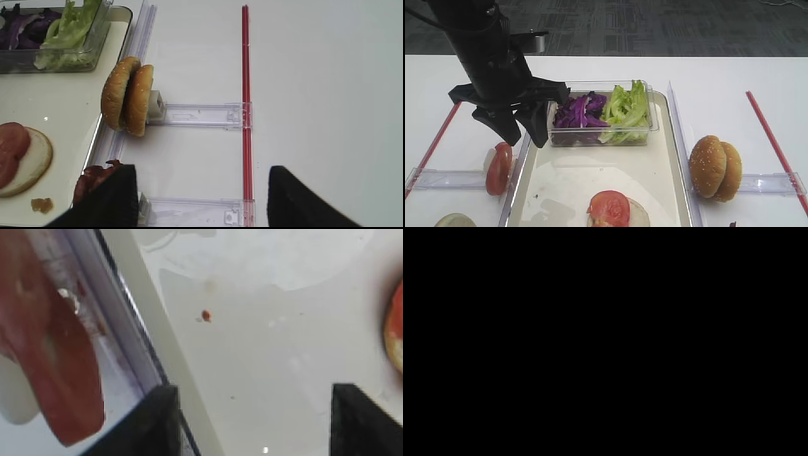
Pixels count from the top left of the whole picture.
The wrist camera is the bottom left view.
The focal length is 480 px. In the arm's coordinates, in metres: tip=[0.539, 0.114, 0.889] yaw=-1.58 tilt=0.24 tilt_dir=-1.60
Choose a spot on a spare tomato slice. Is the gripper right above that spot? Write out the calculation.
Spare tomato slice: at (34, 347)
Going straight down, the gripper lands at: (197, 284)
Error right in the image: about -0.059 m
Error up in the image: about 0.002 m
Image right, in the arm's axes = (cos(yaw), sin(yaw)) = (cos(-1.58), sin(-1.58)) = (-0.009, -1.000)
Image up, in the arm's axes = (-sin(yaw), cos(yaw)) = (1.000, -0.009)
Move = error right * image right + error up * image up = -0.059 * (-0.009, -1.000) + 0.002 * (1.000, -0.009) = (0.003, 0.059) m
New position = tip + move = (0.539, 0.114) + (0.003, 0.059) = (0.542, 0.173) m
Distance to move = sqrt(0.003^2 + 0.059^2) = 0.059 m
Lined up (within 0.02 m)? 0.059 >= 0.02, so no
